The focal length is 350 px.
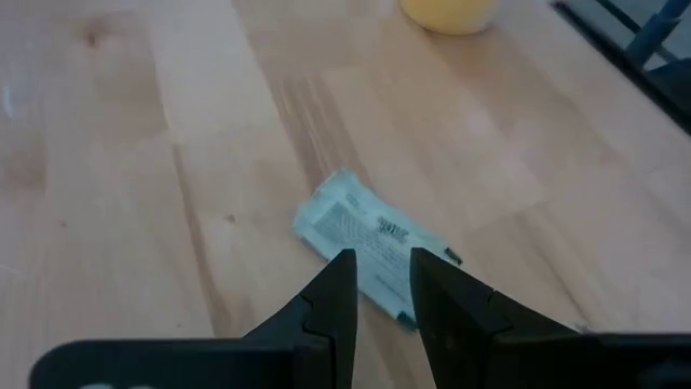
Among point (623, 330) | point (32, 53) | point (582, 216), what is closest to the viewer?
point (623, 330)

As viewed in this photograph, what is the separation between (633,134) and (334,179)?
14.6 centimetres

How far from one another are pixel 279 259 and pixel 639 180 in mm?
157

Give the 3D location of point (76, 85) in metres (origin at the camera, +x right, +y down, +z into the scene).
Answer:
(-0.124, -0.051, 0.157)

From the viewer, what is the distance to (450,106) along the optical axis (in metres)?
0.167

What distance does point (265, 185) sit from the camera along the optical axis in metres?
0.138

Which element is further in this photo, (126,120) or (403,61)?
(403,61)

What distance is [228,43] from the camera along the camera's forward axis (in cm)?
17.8

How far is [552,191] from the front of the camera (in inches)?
5.74

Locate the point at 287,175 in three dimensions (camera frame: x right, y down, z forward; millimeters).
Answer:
(-24, -9, 141)

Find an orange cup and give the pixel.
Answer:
[447, 13]

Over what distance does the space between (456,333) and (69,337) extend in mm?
115

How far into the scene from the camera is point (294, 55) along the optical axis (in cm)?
17.7

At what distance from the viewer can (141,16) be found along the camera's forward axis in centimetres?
18.4

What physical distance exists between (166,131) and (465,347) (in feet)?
0.461

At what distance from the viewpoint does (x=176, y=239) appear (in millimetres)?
125

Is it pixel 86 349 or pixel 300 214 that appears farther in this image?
pixel 300 214

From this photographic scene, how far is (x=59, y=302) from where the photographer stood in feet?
0.365
